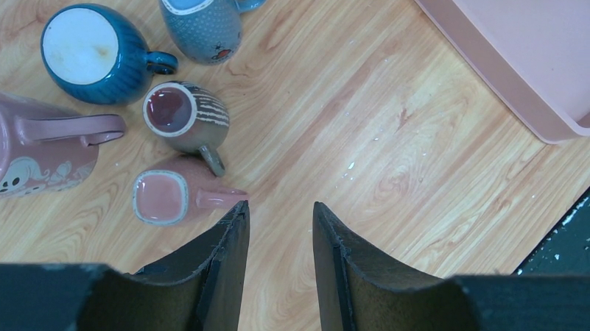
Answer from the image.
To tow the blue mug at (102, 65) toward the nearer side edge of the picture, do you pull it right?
No
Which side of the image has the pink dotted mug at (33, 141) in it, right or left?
Left
